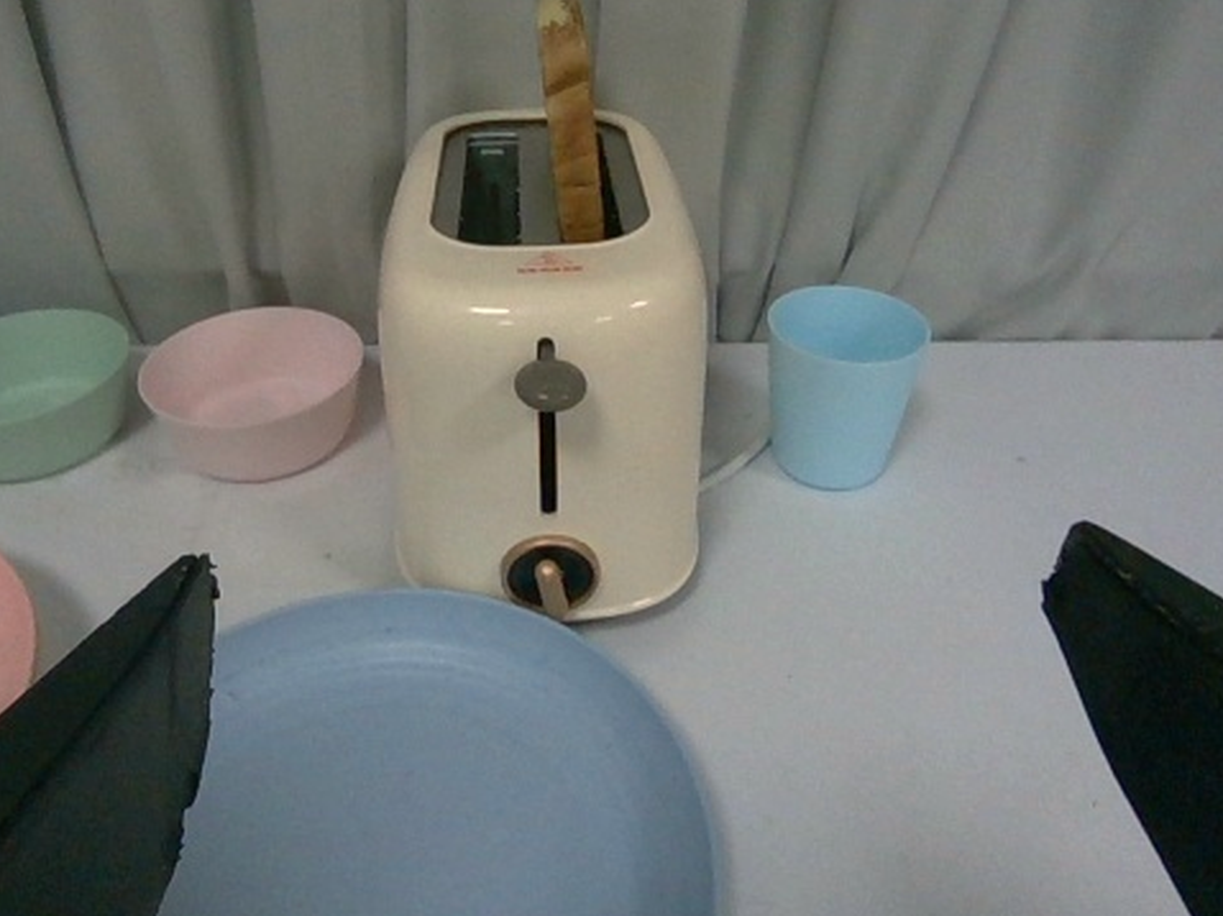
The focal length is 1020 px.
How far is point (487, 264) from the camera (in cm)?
37.7
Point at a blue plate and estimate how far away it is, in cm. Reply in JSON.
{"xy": [431, 761], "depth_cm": 37.4}
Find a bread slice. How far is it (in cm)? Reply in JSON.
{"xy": [566, 57], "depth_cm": 40.2}
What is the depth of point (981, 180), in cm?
55.0
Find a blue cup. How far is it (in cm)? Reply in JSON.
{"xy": [822, 402], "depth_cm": 48.1}
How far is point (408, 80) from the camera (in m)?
0.522
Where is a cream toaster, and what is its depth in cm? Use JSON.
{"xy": [543, 359], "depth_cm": 35.0}
